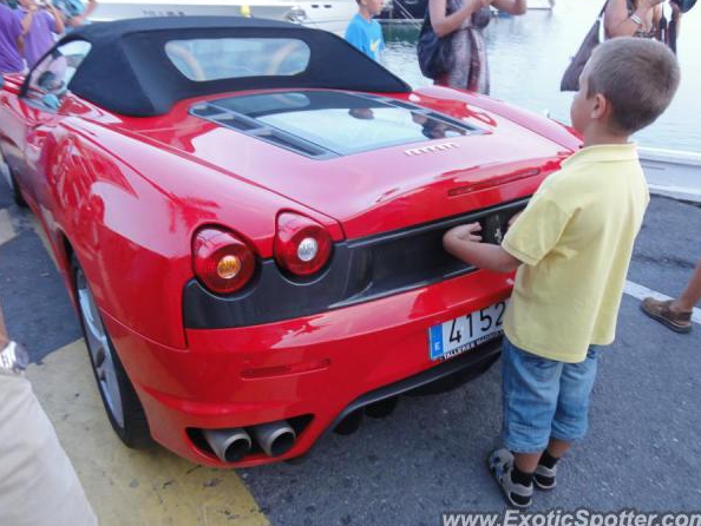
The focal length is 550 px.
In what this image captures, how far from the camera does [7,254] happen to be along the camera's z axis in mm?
3671

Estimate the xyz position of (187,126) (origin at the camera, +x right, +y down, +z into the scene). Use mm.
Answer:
(-606, -505, 2030)

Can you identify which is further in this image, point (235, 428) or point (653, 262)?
point (653, 262)

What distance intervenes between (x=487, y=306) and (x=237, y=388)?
2.89 ft

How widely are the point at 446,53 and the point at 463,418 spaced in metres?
2.86

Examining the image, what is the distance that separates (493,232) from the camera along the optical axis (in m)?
1.88

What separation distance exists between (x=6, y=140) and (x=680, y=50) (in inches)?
486

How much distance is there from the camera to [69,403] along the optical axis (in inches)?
90.5

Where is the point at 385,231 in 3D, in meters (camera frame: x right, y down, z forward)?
(0.10, -0.09, 1.61)

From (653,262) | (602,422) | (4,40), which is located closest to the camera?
(602,422)

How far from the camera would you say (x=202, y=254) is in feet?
4.56

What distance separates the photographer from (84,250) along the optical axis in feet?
5.80

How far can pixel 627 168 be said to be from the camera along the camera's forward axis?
1518 millimetres

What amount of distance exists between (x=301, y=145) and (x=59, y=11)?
7.15 meters

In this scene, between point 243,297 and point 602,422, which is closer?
point 243,297

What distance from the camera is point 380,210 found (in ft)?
5.19

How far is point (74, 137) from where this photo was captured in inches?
79.8

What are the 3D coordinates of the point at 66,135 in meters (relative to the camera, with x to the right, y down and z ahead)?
(-1.09, -0.49, 2.10)

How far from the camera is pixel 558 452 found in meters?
1.95

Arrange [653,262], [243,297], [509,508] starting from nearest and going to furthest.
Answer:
[243,297], [509,508], [653,262]

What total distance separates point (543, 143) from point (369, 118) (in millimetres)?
699

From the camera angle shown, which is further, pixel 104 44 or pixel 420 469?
pixel 104 44

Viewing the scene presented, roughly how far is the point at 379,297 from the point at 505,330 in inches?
18.1
